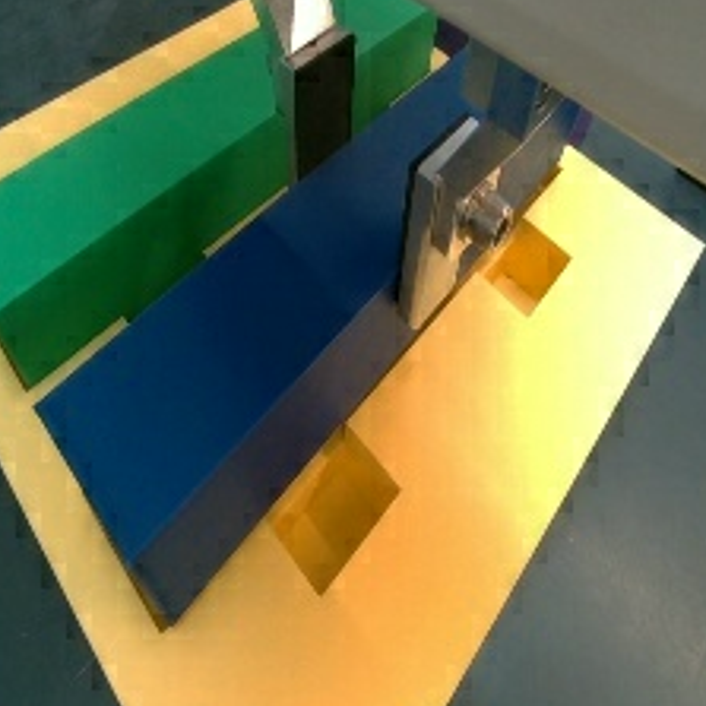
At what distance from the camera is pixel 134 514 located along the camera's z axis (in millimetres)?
95

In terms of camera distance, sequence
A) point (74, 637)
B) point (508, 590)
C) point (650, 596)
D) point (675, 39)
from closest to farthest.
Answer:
1. point (675, 39)
2. point (508, 590)
3. point (74, 637)
4. point (650, 596)

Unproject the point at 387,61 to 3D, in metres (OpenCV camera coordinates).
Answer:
(0.015, -0.093, 0.209)

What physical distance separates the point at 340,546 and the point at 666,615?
0.128 m

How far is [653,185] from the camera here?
302 mm

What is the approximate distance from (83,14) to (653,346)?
1.123ft

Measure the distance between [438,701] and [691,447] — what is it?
166 mm

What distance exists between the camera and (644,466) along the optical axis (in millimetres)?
216

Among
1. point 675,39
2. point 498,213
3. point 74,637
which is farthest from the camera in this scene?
point 74,637

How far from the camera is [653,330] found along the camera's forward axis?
0.589ft

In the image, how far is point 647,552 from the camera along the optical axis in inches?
7.85

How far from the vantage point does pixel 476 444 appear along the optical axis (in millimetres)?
153

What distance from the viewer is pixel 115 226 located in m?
0.144

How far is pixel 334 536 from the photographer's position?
0.162 meters

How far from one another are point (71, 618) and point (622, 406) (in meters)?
0.233

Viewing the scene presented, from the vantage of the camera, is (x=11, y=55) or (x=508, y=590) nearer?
(x=508, y=590)

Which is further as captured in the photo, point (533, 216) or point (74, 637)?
point (533, 216)

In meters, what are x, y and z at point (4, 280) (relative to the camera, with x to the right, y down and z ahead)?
(-0.096, -0.015, 0.132)

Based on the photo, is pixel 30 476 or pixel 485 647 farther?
pixel 485 647

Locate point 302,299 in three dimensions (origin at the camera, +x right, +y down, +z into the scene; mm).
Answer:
(-13, -10, 122)

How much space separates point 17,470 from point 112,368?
55 millimetres

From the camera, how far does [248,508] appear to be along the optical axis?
0.121m

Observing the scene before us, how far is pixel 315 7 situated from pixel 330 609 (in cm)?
11.7
